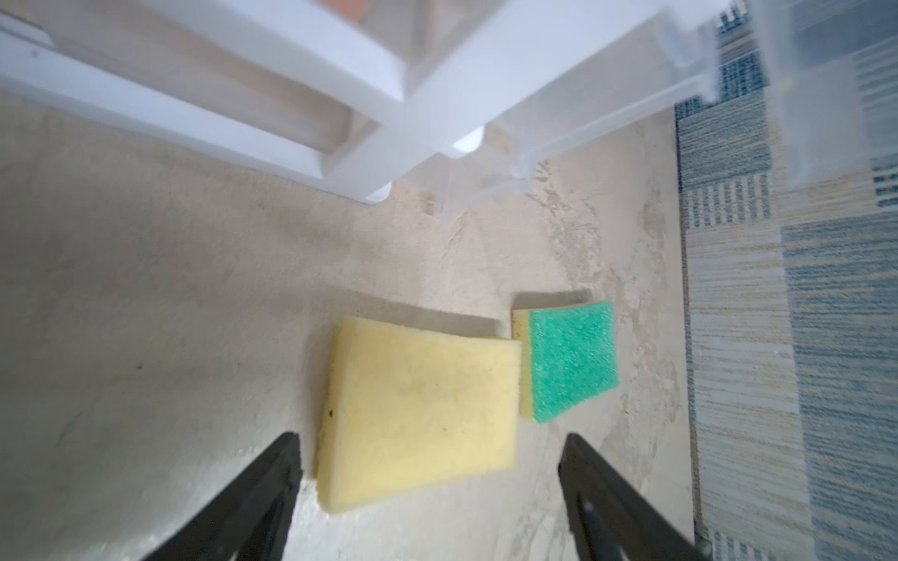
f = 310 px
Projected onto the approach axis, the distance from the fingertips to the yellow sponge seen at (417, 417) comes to 0.043 metres.
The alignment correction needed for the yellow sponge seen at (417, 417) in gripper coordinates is 0.008 metres left and 0.038 metres down.
